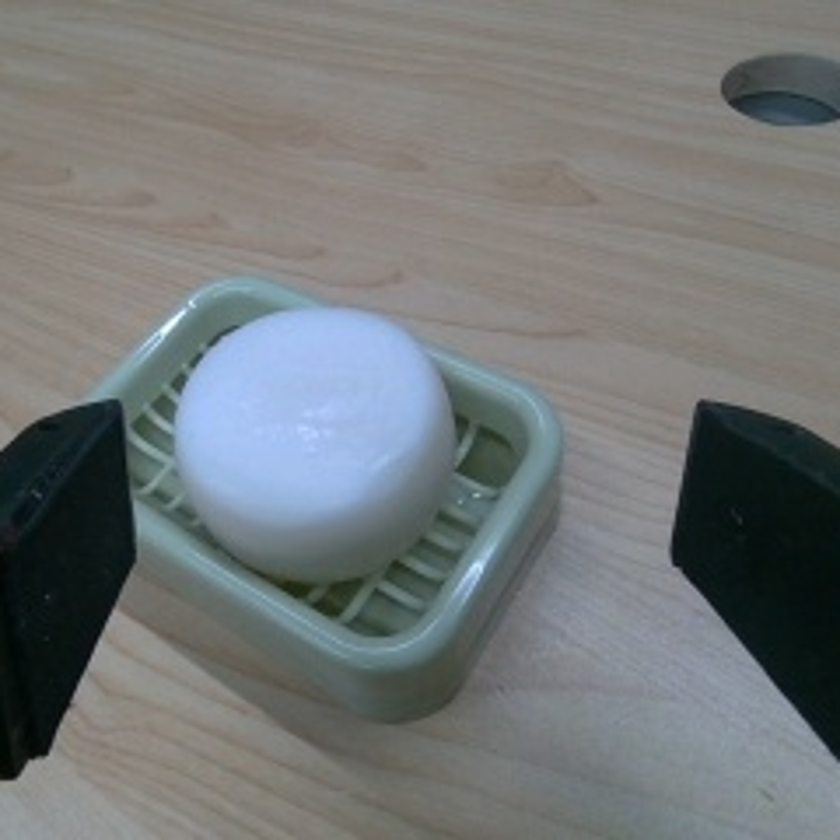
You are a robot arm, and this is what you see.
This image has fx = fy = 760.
estimated 3D distance, the white soap at (313, 432) to the pale green soap dish at (383, 635): 1.9 inches
the white soap at (313, 432) grasp width: 2.5 inches
